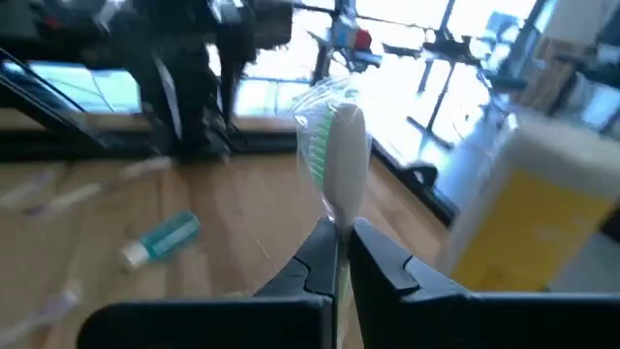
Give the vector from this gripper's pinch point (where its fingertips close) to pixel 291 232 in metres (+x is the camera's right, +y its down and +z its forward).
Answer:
(-0.044, 0.059, 0.312)

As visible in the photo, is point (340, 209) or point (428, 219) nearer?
point (340, 209)

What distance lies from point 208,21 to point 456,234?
1.067 feet

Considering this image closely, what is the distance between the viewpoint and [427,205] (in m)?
0.54

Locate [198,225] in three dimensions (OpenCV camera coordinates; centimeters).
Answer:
(-14.8, 6.5, 39.4)

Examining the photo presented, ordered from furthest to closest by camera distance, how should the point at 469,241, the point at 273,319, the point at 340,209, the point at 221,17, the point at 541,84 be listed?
the point at 541,84 > the point at 469,241 > the point at 221,17 > the point at 340,209 > the point at 273,319

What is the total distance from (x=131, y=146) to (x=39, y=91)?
0.473 feet

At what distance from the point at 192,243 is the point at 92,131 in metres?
0.26

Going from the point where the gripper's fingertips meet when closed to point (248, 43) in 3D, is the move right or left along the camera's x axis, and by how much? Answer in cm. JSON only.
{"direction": "left", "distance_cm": 6.8}

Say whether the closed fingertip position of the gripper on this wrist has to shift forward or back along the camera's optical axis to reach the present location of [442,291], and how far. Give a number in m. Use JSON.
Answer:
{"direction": "back", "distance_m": 0.051}

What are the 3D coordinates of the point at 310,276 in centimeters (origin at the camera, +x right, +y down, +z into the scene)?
(-0.1, 2.1, 6.4)

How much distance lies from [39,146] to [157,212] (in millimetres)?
211

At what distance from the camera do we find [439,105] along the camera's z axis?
354.7 centimetres

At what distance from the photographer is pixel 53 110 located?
43.1 cm

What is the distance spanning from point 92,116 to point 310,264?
2.068 ft

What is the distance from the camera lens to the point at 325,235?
0.09 m

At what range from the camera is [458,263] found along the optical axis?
1.128ft

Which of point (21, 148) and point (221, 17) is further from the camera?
point (21, 148)

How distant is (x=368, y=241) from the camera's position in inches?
3.27

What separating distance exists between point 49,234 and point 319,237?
39.2cm

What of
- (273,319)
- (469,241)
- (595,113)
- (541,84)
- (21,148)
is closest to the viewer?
(273,319)

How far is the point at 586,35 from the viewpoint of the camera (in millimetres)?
3430

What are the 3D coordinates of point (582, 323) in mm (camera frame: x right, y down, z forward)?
(30, 17, 35)

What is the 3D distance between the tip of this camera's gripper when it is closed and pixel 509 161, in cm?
24.8

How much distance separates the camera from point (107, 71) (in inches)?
11.08

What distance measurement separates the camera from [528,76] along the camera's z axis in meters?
3.59

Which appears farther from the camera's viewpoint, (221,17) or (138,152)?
(138,152)
